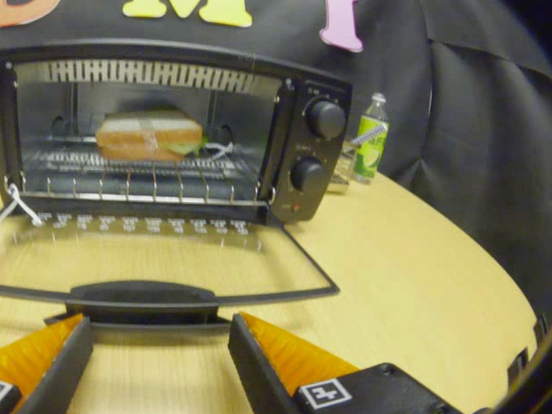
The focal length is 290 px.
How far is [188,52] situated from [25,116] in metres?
0.16

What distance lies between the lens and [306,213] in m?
0.33

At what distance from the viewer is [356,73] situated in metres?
0.81

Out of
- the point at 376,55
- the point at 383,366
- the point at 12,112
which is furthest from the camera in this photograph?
the point at 376,55

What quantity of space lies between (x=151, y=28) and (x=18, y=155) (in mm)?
577

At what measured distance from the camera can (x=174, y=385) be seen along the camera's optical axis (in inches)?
4.97

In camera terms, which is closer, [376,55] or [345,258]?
[345,258]

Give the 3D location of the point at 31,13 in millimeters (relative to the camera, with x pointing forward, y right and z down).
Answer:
(361, -505, -575)

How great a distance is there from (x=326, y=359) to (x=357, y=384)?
0.03 metres

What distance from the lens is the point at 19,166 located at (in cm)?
17.6

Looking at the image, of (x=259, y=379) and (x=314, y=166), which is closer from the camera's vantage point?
(x=259, y=379)

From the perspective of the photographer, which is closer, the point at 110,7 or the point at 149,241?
the point at 149,241

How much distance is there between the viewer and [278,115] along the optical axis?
25.8 cm

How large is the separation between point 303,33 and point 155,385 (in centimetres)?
88.5

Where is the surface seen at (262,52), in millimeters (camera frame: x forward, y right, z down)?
(671, 3, -456)

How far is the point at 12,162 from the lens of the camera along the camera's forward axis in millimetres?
168

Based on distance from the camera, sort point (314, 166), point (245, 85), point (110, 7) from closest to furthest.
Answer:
point (245, 85), point (314, 166), point (110, 7)

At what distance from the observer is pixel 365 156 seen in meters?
0.58

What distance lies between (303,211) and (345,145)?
21.8cm

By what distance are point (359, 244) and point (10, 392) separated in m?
0.36

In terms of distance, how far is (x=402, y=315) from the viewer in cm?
24.5

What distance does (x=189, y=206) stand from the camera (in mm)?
268

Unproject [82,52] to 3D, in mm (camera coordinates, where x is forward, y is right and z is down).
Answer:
(152, -127, -137)
